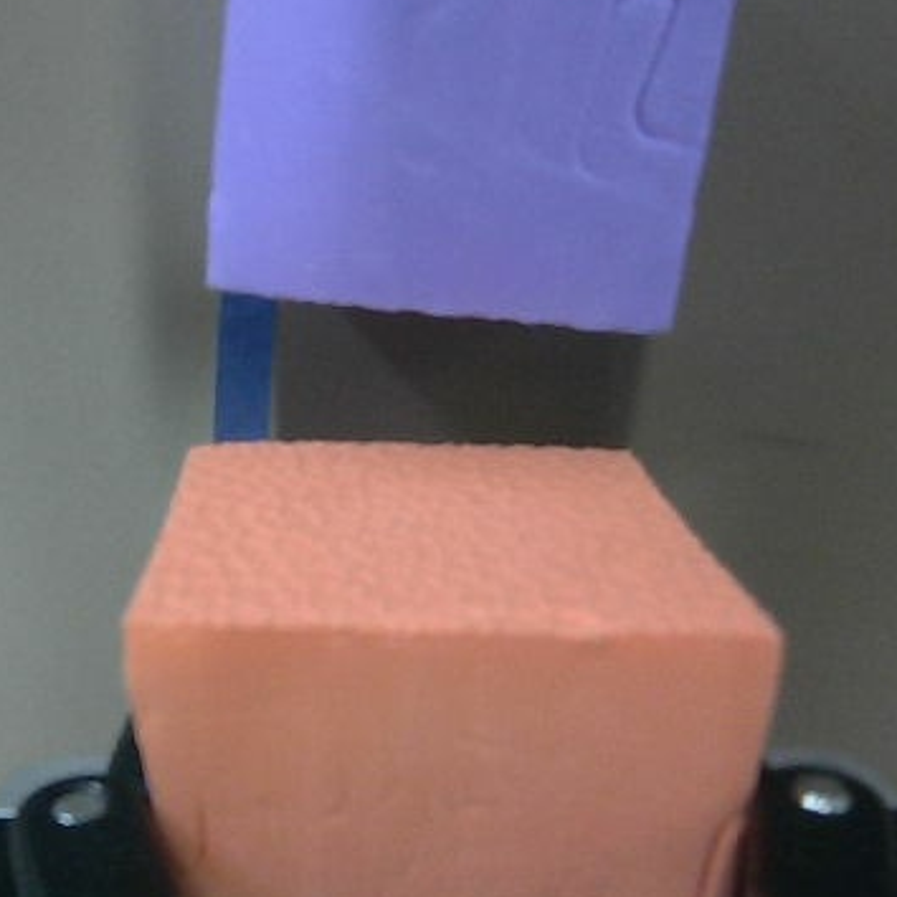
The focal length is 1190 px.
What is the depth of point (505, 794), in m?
0.104
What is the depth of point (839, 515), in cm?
20.5
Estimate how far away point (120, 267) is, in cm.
20.7
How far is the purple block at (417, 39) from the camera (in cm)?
13.4
